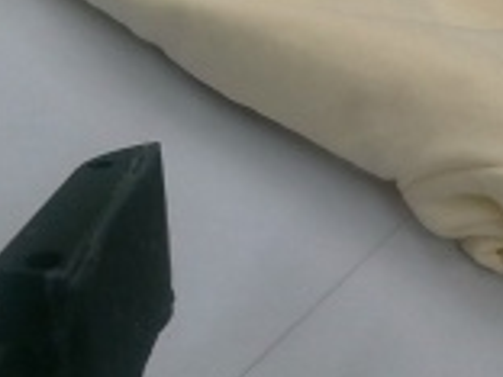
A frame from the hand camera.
Q1. If I'm looking through this camera, how far away is pixel 333,98 (centimeters)?
A1. 21.4 cm.

Q2. How far from the camera would you say the cloth @ 484,53 is (centimeters)?
A2. 21.0 cm.

Q3. What margin of depth does pixel 185,98 have over pixel 465,204 (centimeters)?
A3. 4.6 cm.

